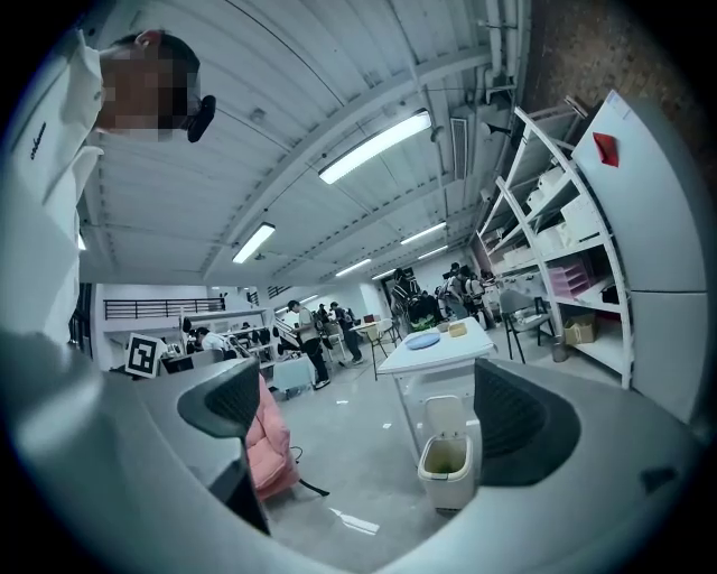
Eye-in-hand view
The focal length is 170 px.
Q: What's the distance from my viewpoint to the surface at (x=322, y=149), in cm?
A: 162.7 cm
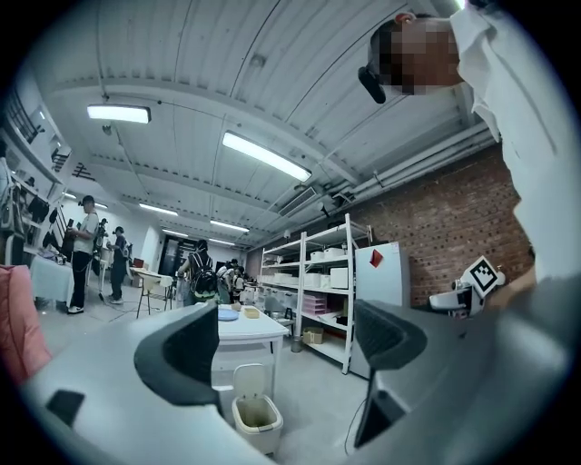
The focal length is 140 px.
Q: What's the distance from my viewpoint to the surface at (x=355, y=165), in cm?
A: 203.8 cm
